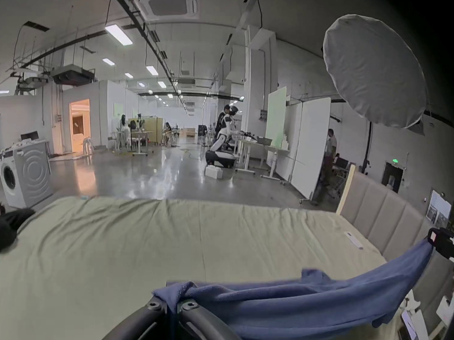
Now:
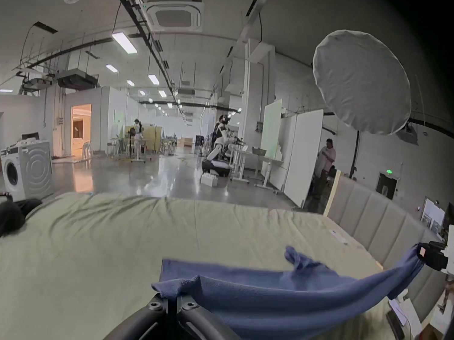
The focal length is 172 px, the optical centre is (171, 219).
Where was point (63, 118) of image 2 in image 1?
[61, 115]
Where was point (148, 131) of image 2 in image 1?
[149, 123]
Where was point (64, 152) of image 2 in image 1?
[65, 149]
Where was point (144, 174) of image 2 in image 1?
[147, 168]
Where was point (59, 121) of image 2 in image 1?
[57, 118]
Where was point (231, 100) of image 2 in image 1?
[233, 88]
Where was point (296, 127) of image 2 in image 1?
[302, 115]
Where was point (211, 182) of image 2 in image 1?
[216, 174]
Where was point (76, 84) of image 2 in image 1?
[72, 80]
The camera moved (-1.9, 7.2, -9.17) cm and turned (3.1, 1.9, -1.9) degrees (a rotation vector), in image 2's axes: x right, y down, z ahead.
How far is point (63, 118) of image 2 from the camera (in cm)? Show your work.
In image 1: (61, 115)
Lens distortion: too large to triangulate
Depth by eye ≈ 550.1 cm
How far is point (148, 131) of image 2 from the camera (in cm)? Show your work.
In image 1: (149, 123)
Lens distortion: too large to triangulate
Depth by eye ≈ 636.9 cm
